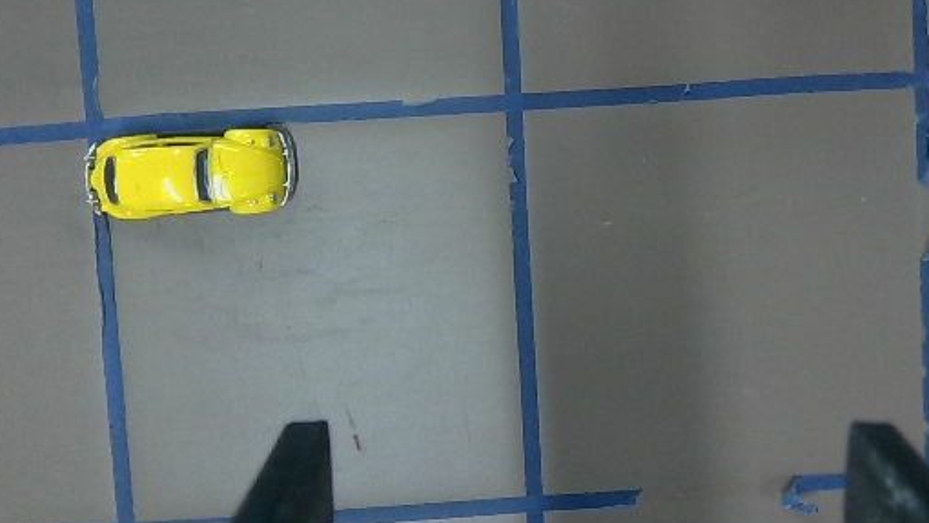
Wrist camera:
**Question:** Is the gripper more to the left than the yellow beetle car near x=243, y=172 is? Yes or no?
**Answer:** No.

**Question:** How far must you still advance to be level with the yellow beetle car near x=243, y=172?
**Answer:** ~30.2 cm.

